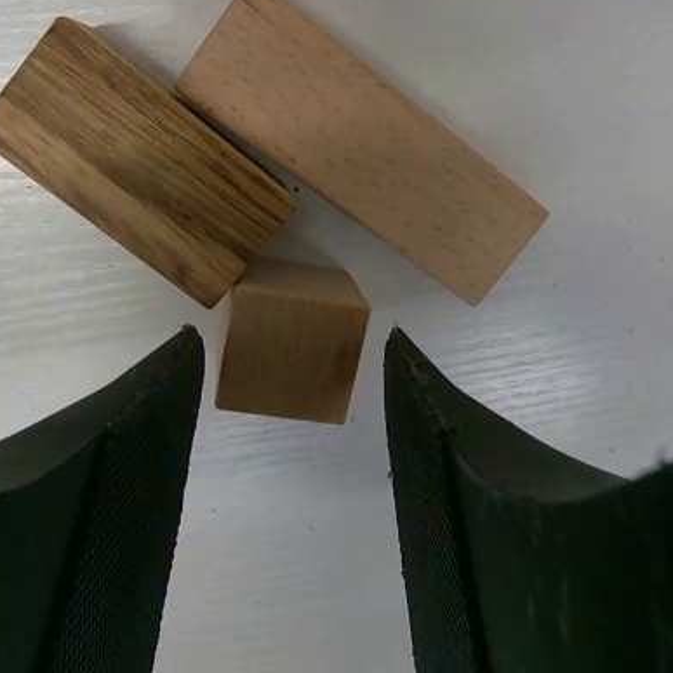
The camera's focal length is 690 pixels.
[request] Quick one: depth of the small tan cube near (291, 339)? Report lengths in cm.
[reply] 14.6 cm.
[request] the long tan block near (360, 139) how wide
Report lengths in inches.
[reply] 1.2 in.
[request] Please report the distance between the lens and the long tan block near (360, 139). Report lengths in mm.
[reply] 156 mm.
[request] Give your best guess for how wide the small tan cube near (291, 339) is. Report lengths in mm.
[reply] 29 mm.
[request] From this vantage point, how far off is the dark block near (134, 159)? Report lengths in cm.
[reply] 13.8 cm.
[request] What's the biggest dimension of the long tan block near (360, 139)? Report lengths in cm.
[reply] 8.8 cm.
